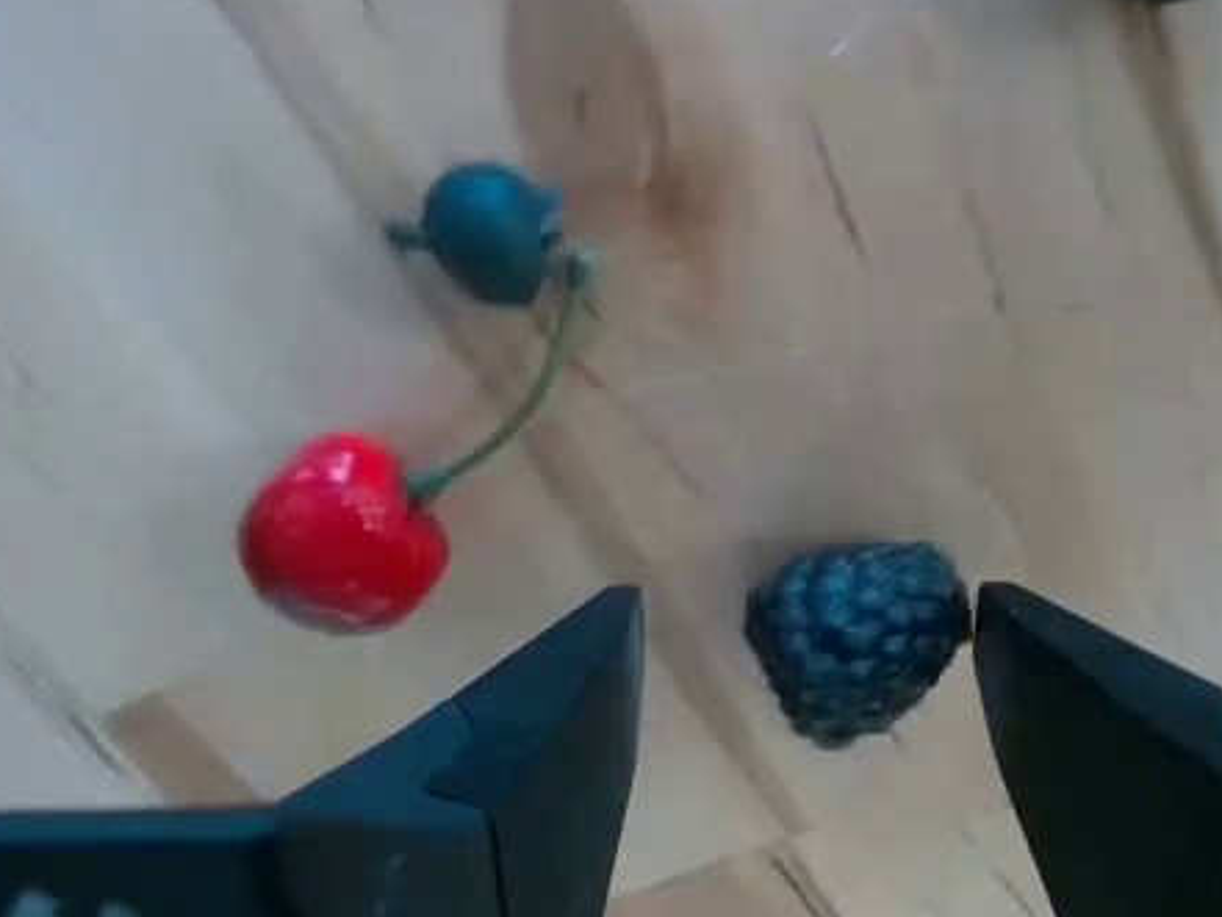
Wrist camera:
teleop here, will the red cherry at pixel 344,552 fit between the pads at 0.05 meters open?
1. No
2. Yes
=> 2
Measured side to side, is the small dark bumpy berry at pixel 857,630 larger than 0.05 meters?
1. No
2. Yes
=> 1
